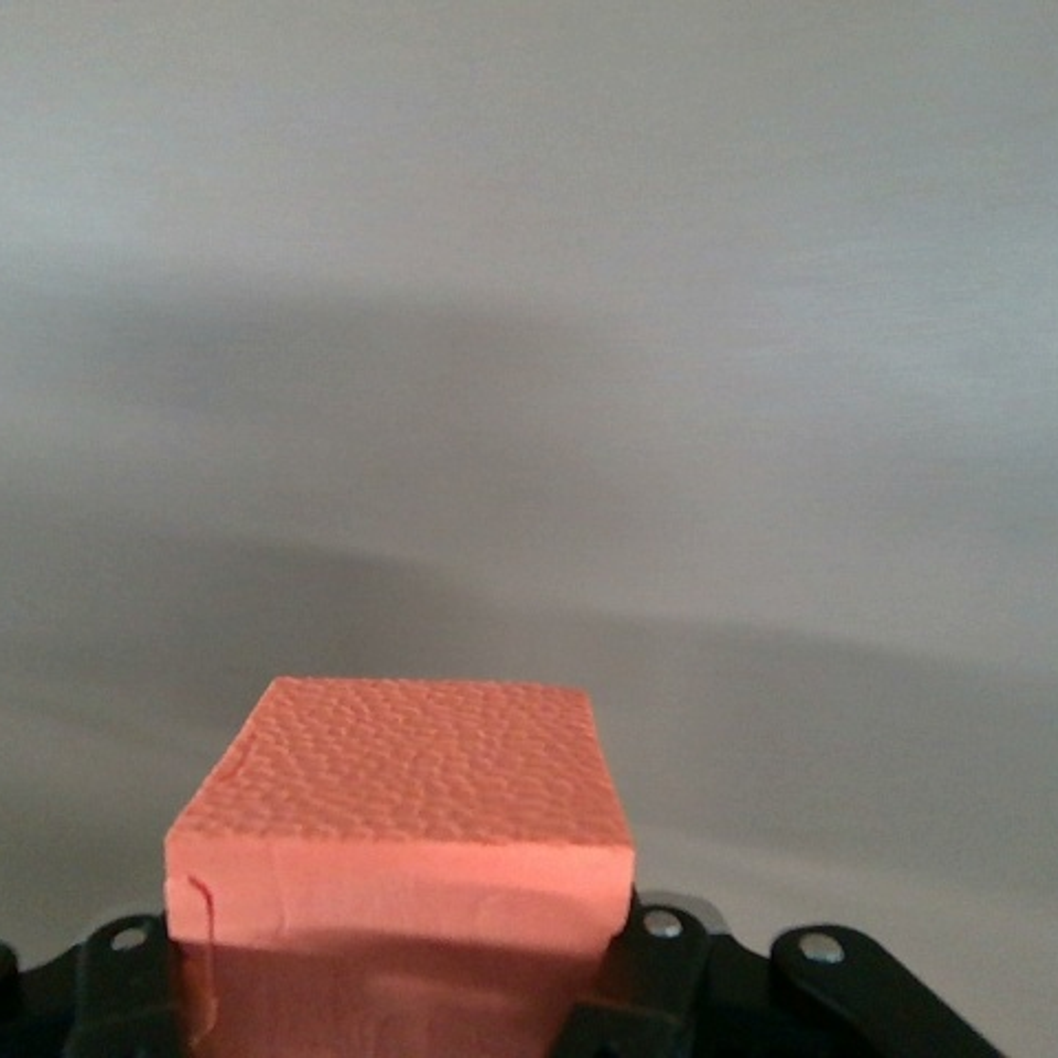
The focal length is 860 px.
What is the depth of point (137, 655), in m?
0.283
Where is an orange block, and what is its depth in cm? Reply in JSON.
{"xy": [397, 865], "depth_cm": 10.9}
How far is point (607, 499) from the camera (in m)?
0.247
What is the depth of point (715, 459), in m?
0.239
